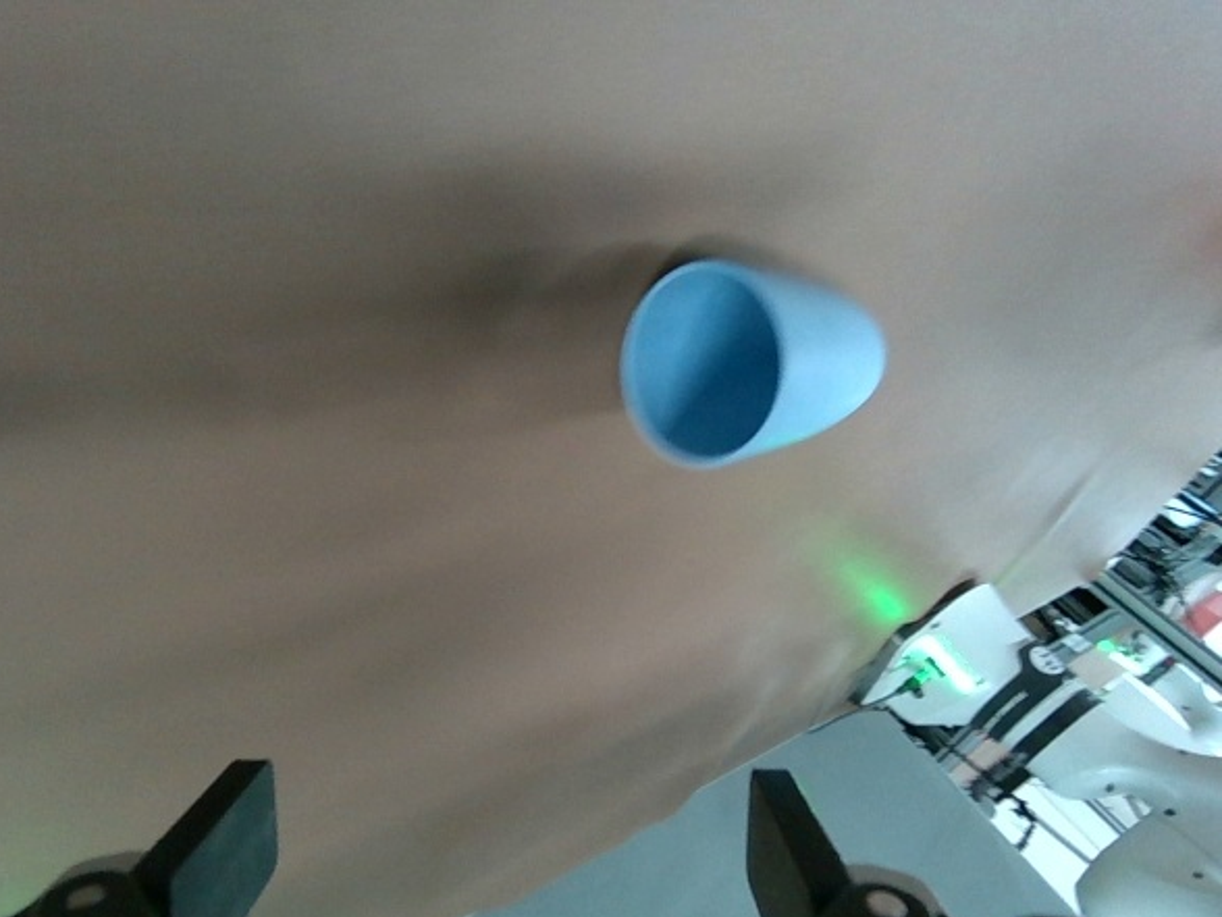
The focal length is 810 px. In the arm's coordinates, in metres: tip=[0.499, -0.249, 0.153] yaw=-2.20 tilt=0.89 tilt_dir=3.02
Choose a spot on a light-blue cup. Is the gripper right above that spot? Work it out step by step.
Light-blue cup: pixel (745, 362)
Spot straight below the gripper: (260, 379)
Offset right in the picture ≈ 0.188 m
Offset up in the picture ≈ -0.053 m, ignoring height (the point only appears above the landing spot because of the viewpoint)
Picture right, in the arm's axes = (cos(yaw), sin(yaw)) = (cos(-2.20), sin(-2.20)) = (-0.589, -0.808)
Picture up, in the arm's axes = (-sin(yaw), cos(yaw)) = (0.808, -0.589)
Move = offset right × picture right + offset up × picture up = 0.188 × (-0.589, -0.808) + (-0.053) × (0.808, -0.589) = (-0.154, -0.121) m
Goal = tip + move = (0.499, -0.249) + (-0.154, -0.121) = (0.345, -0.370) m
Length of the move = √((-0.154)² + (-0.121)²) = 0.196 m
Lined up (within 0.02 m)? 0.196 ≥ 0.02, so no
